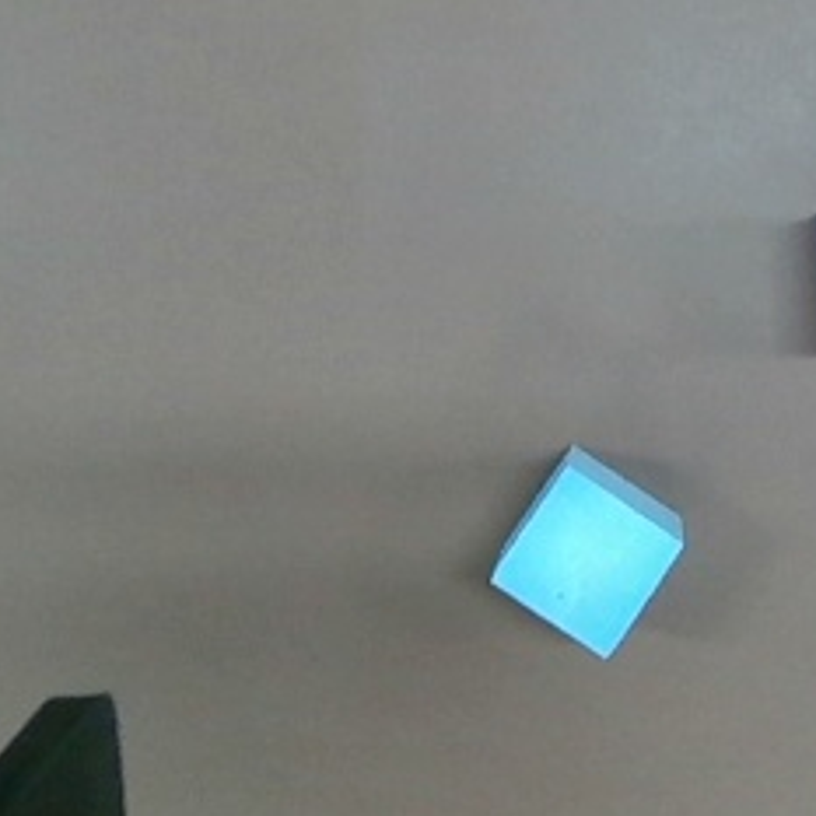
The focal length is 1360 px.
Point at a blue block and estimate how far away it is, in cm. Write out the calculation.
Pixel: (590, 548)
Edge pixels: (547, 617), (633, 488)
Span in pixels = √((633 − 547)² + (617 − 488)²) = 155 px
Real span ≈ 6.5 cm
Distance from the camera = focal length × real span / span in pixels = 1360 × 6.5 / 155 = 57.0 cm
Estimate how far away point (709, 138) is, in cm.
63.0
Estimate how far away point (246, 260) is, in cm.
63.2
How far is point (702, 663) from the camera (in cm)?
62.6
